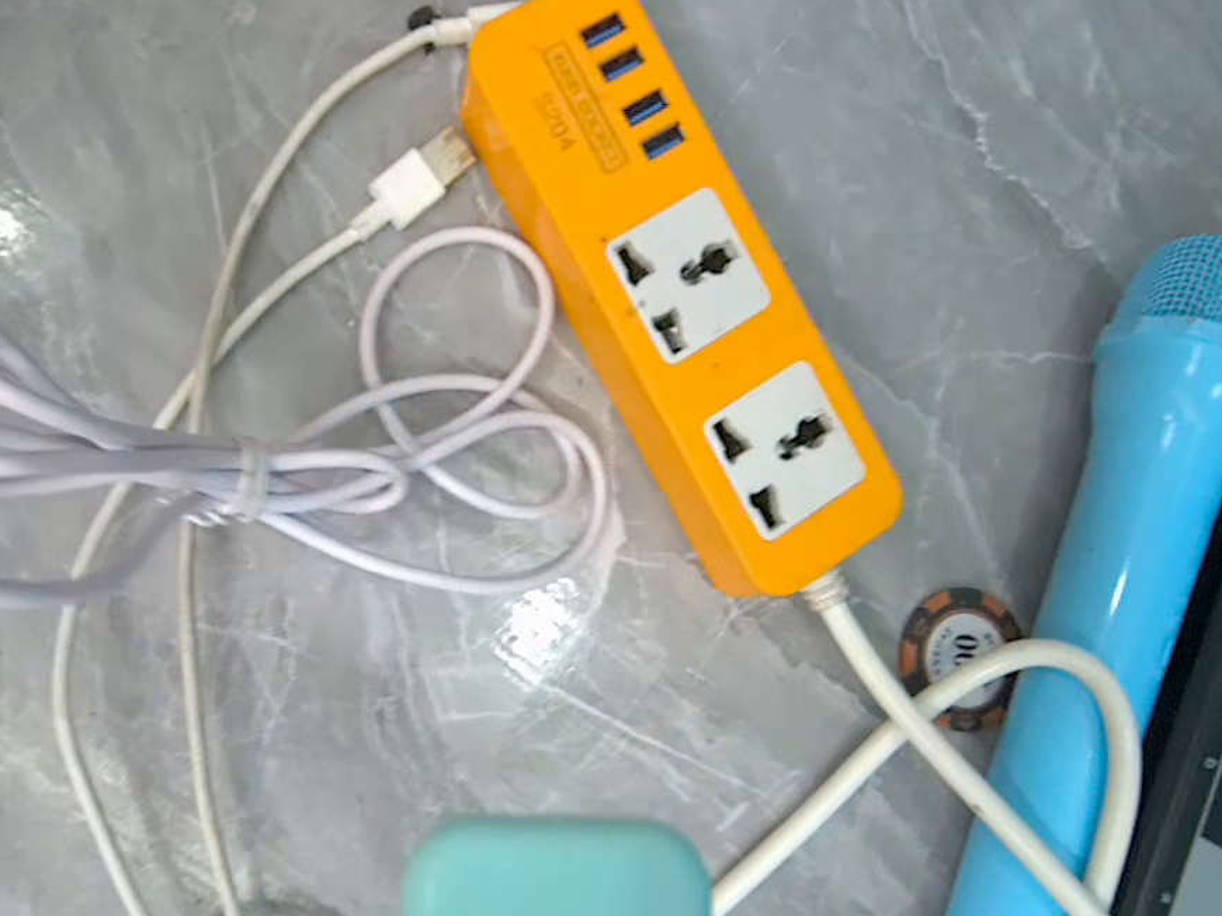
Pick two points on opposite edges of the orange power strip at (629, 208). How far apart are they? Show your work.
Real size ~ 15.9 cm
Edge pixels: (519, 5), (827, 572)
Apparent size = sqrt((827 - 519)**2 + (572 - 5)**2) = 645 px
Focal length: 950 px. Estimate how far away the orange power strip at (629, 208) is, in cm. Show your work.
Distance from the camera = focal length * real size / apparent size = 950 * 15.9 / 645 = 23.4 cm
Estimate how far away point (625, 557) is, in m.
0.271
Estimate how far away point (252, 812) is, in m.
0.250
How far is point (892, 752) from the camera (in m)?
0.269
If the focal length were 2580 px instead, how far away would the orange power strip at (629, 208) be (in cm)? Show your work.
Distance from the camera = focal length * real size / apparent size = 2580 * 15.9 / 645 = 63.6 cm
